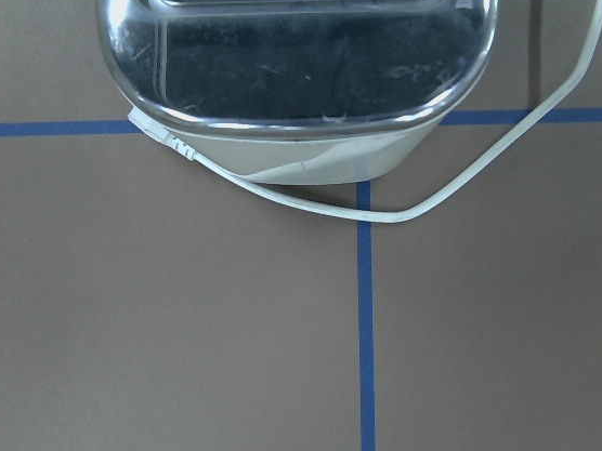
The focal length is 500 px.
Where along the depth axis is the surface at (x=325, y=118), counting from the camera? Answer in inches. The surface at (x=325, y=118) sits about 7.1 inches away.
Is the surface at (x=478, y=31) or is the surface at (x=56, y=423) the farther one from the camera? The surface at (x=56, y=423) is more distant.
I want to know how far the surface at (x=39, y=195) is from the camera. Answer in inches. The surface at (x=39, y=195) sits about 14.7 inches away.
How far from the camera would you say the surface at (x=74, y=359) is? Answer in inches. Depth: 14.4 inches.
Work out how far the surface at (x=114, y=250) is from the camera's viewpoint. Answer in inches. 14.5 inches from the camera.
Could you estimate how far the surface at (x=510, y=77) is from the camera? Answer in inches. Roughly 14.2 inches.
